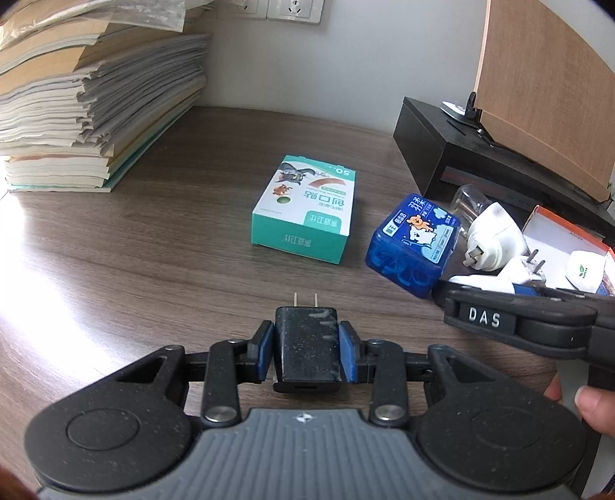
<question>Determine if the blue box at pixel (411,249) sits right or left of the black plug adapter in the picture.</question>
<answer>Right.</answer>
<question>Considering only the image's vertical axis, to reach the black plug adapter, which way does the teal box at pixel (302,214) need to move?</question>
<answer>Down.</answer>
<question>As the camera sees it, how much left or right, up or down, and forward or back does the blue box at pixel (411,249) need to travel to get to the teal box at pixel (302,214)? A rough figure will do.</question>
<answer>Left: 77 millimetres; up: 25 millimetres; forward: 8 millimetres.</answer>
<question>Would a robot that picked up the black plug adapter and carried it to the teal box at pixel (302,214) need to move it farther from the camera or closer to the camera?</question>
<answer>Farther.</answer>
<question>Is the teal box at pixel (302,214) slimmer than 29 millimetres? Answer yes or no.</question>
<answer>No.</answer>
